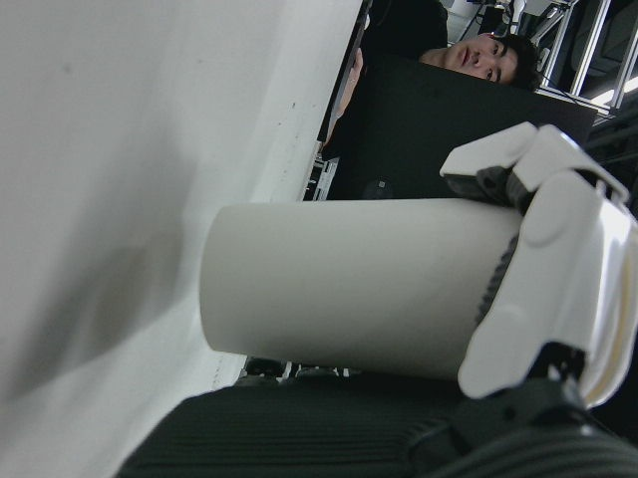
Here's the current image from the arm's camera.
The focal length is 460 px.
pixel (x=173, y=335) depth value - 22.7 cm
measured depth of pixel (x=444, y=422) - 8.5 cm
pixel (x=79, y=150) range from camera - 10.8 cm
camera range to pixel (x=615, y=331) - 10.0 cm
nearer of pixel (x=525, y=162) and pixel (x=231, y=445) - Pixel (x=231, y=445)
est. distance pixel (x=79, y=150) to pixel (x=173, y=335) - 13.8 cm
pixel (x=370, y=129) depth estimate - 66.3 cm
